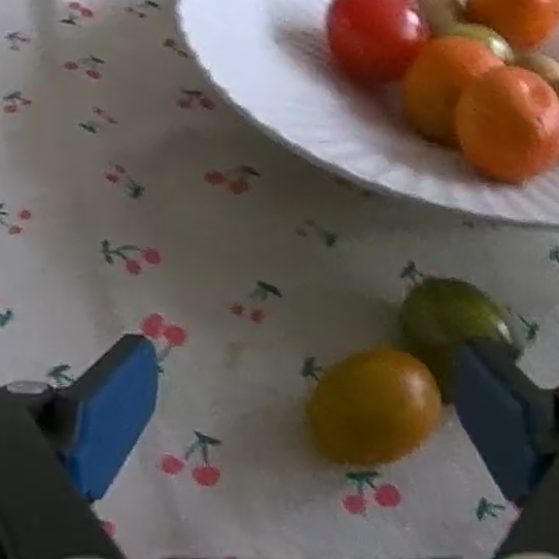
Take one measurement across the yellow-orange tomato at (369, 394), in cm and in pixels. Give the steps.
Real size ~ 2.8 cm
Opposite edges: (355, 352), (392, 463)
Size in pixels = sqrt((392 - 355)**2 + (463 - 352)**2) = 117 px
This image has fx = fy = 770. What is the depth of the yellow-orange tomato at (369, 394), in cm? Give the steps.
Distance from the camera = focal length * real size / size in pixels = 770 * 2.8 / 117 = 18.4 cm
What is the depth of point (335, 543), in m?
0.163
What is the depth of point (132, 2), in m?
0.312
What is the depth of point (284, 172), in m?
0.251
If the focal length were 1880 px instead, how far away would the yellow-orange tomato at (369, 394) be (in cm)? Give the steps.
Distance from the camera = focal length * real size / size in pixels = 1880 * 2.8 / 117 = 45.0 cm
